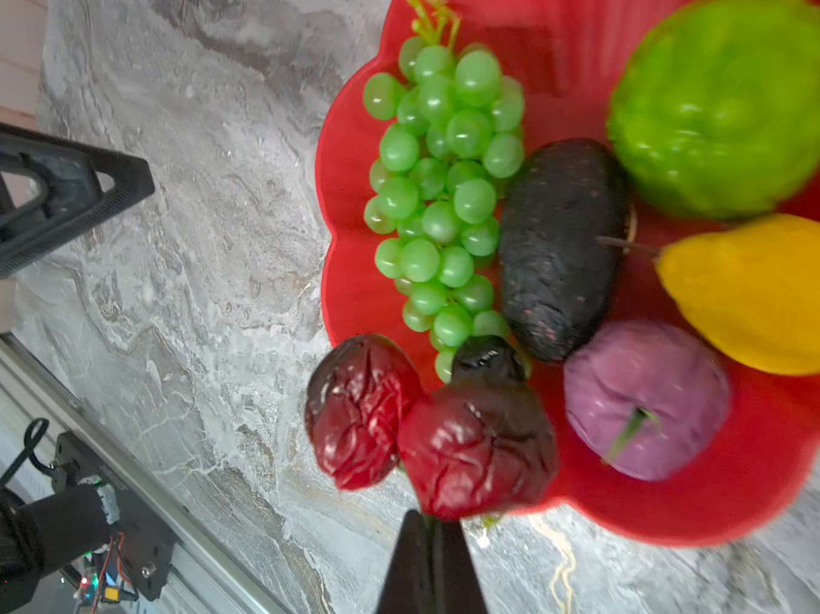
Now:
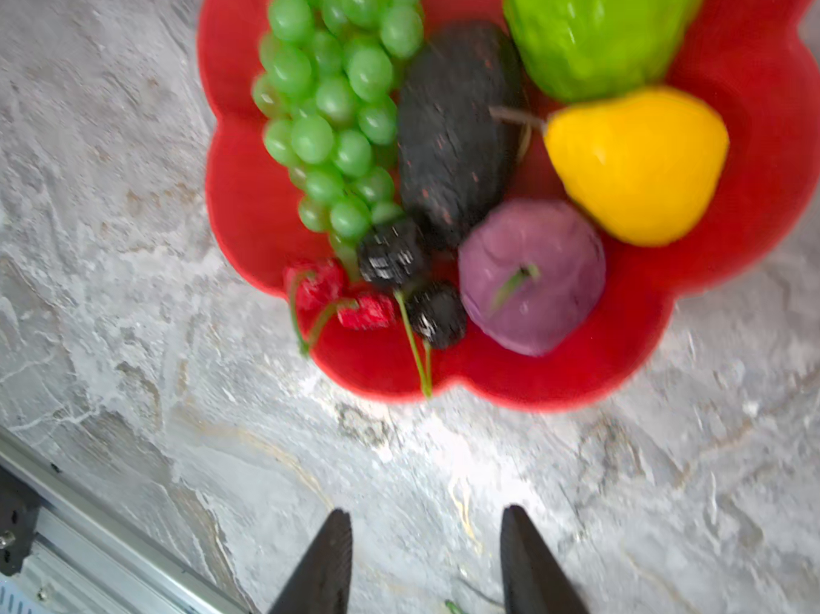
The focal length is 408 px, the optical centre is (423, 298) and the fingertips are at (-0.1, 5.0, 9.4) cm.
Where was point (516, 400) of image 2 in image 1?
[631, 529]
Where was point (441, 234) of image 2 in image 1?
[544, 348]
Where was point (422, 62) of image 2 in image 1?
[525, 188]
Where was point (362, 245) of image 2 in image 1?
[459, 359]
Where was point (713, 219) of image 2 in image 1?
out of view
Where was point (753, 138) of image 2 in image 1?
out of view
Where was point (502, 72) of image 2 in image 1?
[609, 200]
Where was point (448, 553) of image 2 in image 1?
out of view
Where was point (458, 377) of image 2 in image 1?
[563, 498]
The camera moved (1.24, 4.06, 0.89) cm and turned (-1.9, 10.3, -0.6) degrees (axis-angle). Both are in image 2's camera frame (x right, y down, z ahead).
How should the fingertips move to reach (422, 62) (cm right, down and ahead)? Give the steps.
Same point in image 1: (525, 188)
Lens distortion: small
Without the rotation = (525, 188) rotated by (1.9, -10.3, 0.6) degrees = (451, 177)
Disparity in y = 177 - 62 = 115 px
Pixels from centre = 177 - 298 = -121 px
Depth = (focal length * move down - pixels from centre * move ahead) / disparity = (408 * 4.06 - (-121) * 0.89) / 115 = (1656.48 - (-107.69)) / 115 = 1764.17 / 115 = 15.3 cm
Right of the camera ~ 0.0 cm
Down from the camera ~ -8.3 cm
Offset = (right, down, depth) - fingertips = (0.0, -8.3, 15.3) - (-0.1, 5.0, 9.4) = (0.1, -13.3, 5.9) cm
Between the fingers? no
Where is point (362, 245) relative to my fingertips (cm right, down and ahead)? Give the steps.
Same point in image 1: (459, 359)
Lens distortion: small
Without the rotation = (459, 359) rotated by (1.9, -10.3, 0.6) degrees = (385, 345)
Disparity in y = 345 - 245 = 100 px
Pixels from centre = 345 - 298 = 47 px
Depth = (focal length * move down - pixels from centre * move ahead) / disparity = (408 * 4.06 - 47 * 0.89) / 100 = (1656.48 - 41.83) / 100 = 1614.65 / 100 = 16.1 cm
Right of the camera = (x - centre x) * depth / focal length = (362 - 423) * 16.1 / 408 = -2.4 cm
Down from the camera = (y - centre y) * depth / focal length = (245 - 298) * 16.1 / 408 = -2.1 cm
Offset = (right, down, depth) - fingertips = (-2.4, -2.1, 16.1) - (-0.1, 5.0, 9.4) = (-2.3, -7.1, 6.7) cm
Between the fingers? no
